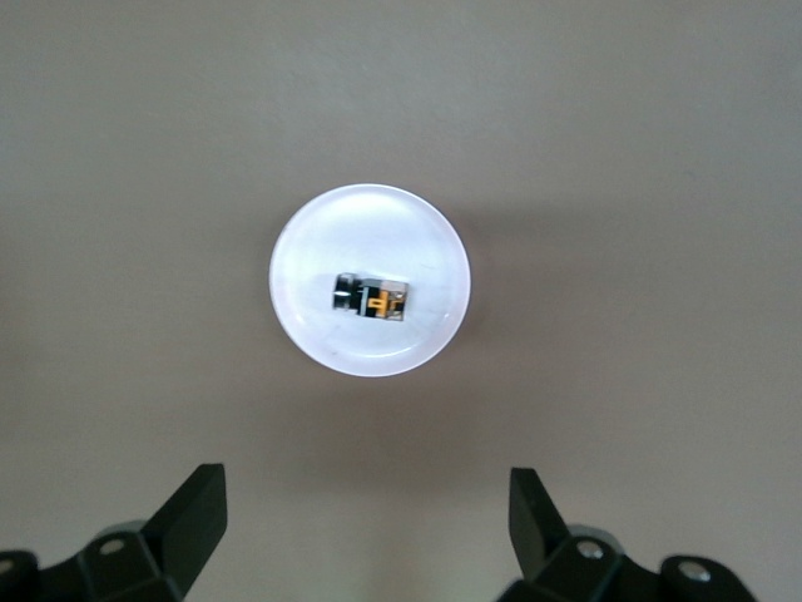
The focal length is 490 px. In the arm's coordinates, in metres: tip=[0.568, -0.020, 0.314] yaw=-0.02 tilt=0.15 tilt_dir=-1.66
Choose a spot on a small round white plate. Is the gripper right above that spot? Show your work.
Small round white plate: at (369, 231)
Going straight down, the gripper lands at: (392, 278)
Error right in the image ≈ -0.022 m
Error up in the image ≈ 0.046 m
Image right, in the arm's axes = (cos(yaw), sin(yaw)) = (cos(-0.02), sin(-0.02)) = (1.000, -0.020)
Image up, in the arm's axes = (-sin(yaw), cos(yaw)) = (0.020, 1.000)
Move = error right × image right + error up × image up = -0.022 × (1.000, -0.020) + 0.046 × (0.020, 1.000) = (-0.021, 0.046) m
New position = tip + move = (0.568, -0.020) + (-0.021, 0.046) = (0.547, 0.026) m
Length of the move = √((-0.021)² + 0.046²) = 0.051 m
Lined up (within 0.02 m)? 0.051 ≥ 0.02, so no
